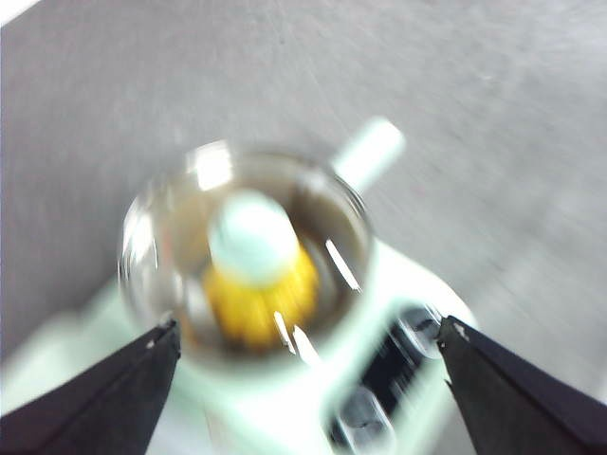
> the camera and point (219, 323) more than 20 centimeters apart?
yes
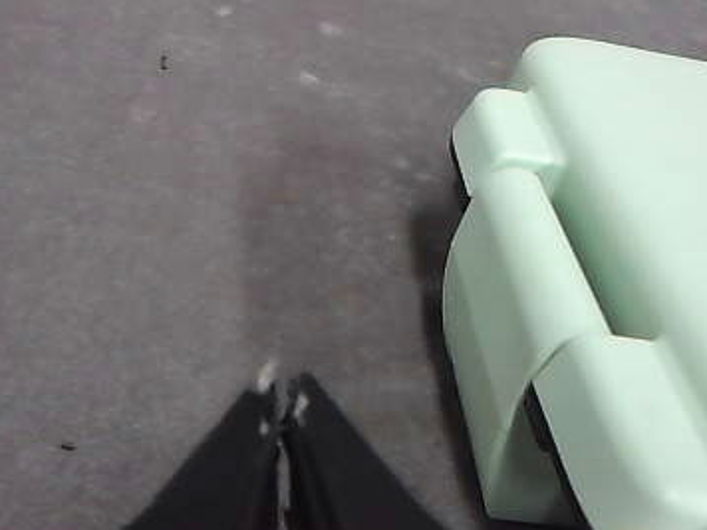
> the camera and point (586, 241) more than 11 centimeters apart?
yes
